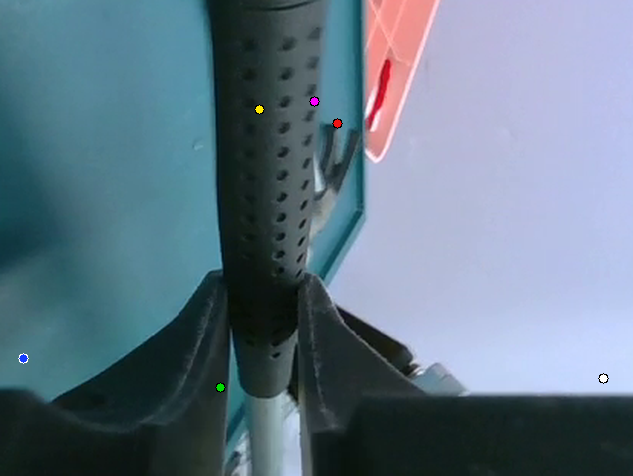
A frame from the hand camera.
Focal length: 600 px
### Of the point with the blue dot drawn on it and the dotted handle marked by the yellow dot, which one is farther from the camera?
The point with the blue dot drawn on it is farther.

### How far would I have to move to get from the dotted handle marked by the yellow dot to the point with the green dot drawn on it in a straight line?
Somewhere around 4.6 cm.

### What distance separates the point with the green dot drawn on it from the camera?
Looks like 10.1 cm.

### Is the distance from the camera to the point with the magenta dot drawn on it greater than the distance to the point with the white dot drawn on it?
No

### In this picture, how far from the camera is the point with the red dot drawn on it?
Maybe 27.1 cm.

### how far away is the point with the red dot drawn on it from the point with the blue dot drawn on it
I'd say 17.4 cm.

